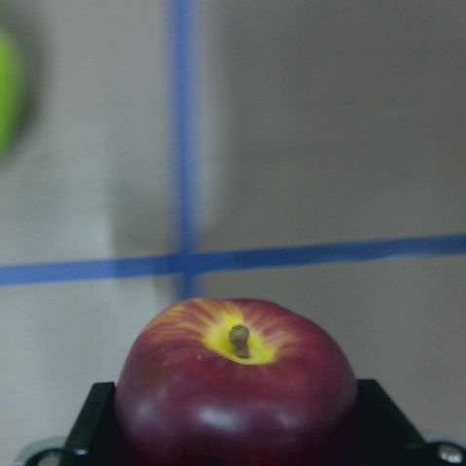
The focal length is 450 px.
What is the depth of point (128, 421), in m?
0.127
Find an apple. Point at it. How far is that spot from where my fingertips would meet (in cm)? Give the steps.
Where the fingertips would meet: at (232, 396), depth ≈ 16.0 cm
Apple: at (237, 382), depth ≈ 12.8 cm
Forward = object depth - fingertip depth = 12.8 - 16.0 = -3.2 cm
Right of the fingertips ≈ -0.1 cm
Down from the fingertips ≈ -1.5 cm
Straight-line distance = sqrt(forward^2 + right^2 + down^2) = sqrt((-3.2)^2 + (-0.1)^2 + (-1.5)^2) = 3.5 cm
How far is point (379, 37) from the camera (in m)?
0.204
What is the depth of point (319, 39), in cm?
20.4
